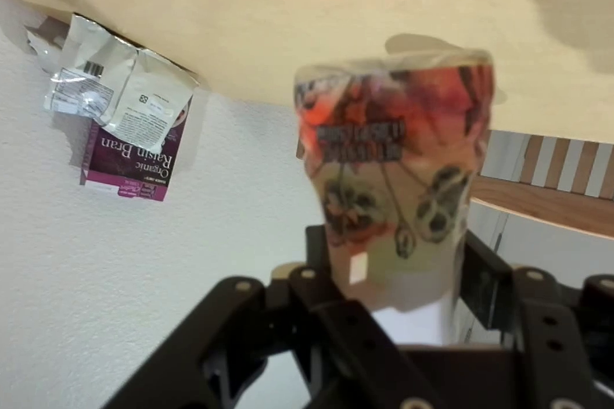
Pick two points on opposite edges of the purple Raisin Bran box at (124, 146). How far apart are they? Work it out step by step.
Real span ≈ 19.9 cm
Edge pixels: (88, 138), (175, 158)
Span in pixels = √((175 − 88)² + (158 − 138)²) = 89 px
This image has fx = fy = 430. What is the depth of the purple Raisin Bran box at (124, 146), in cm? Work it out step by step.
Distance from the camera = focal length × real span / span in pixels = 430 × 19.9 / 89 = 96.1 cm
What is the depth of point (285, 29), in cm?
53.2
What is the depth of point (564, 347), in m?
0.09
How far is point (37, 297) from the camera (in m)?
1.01
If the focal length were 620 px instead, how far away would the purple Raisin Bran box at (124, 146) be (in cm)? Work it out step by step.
Distance from the camera = focal length × real span / span in pixels = 620 × 19.9 / 89 = 138.6 cm
